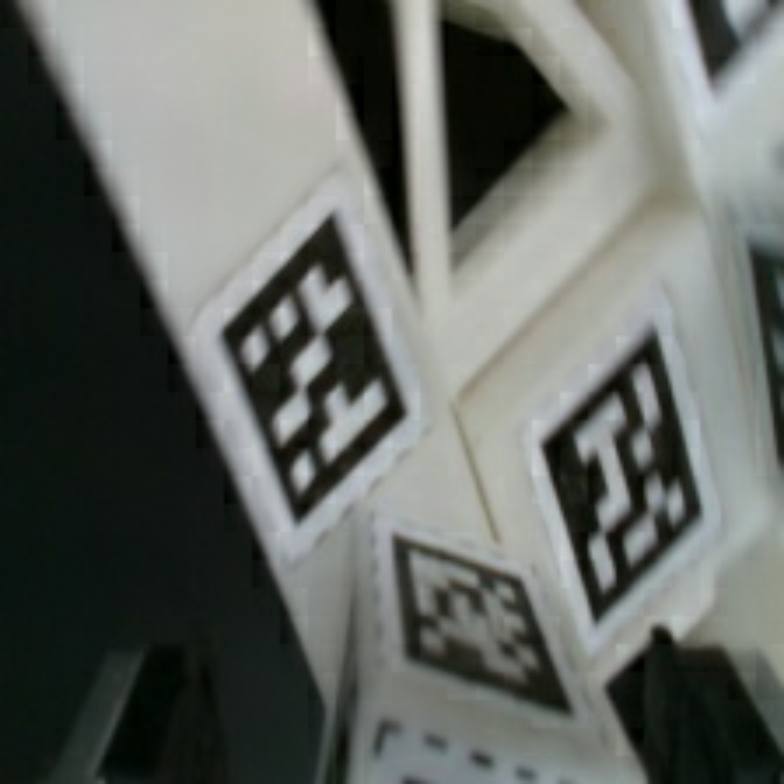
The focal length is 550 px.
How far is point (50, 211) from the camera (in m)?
0.167
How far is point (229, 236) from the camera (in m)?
0.077
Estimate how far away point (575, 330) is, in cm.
8.6
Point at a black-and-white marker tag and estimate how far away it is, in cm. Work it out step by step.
Pixel: (313, 386)
Edges: (216, 404), (400, 335)
Apparent size = √((400 - 216)² + (404 - 335)²) = 197 px
Actual size ≈ 2.7 cm
Depth = focal length · actual size / apparent size = 550 · 2.7 / 197 = 7.5 cm
